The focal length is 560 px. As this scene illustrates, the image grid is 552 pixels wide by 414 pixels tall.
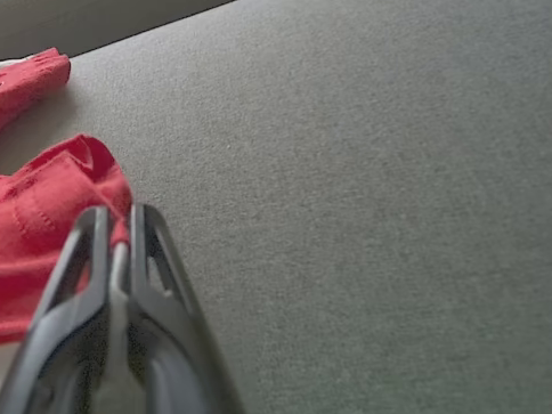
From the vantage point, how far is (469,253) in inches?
7.47

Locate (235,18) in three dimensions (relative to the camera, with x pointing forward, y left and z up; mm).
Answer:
(316, 22, 105)

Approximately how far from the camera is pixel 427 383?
0.17m

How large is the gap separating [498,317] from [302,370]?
5.4 centimetres

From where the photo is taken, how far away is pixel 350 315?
0.18 meters

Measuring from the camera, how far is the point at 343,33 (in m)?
0.28

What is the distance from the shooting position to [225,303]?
7.44 inches

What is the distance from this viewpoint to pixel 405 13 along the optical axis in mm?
278

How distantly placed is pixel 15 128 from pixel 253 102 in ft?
0.41

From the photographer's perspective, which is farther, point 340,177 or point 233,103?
point 233,103

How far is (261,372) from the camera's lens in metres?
0.17

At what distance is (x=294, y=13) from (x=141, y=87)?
0.294 feet

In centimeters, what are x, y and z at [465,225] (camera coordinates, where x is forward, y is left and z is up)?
(19.6, -5.6, -0.5)

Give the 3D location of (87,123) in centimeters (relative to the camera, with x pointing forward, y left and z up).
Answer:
(27.0, 9.3, 4.2)

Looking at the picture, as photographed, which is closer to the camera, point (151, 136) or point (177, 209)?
point (177, 209)

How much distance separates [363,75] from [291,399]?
5.53 inches

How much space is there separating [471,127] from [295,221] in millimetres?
70

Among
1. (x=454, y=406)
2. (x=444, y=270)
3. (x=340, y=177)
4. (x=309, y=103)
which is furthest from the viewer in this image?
(x=309, y=103)

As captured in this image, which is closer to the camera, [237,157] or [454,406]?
[454,406]

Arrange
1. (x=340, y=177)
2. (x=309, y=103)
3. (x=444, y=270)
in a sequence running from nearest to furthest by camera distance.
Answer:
(x=444, y=270), (x=340, y=177), (x=309, y=103)

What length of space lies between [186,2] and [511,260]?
0.36 m

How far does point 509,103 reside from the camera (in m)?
0.23

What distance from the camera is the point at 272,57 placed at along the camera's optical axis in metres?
0.28
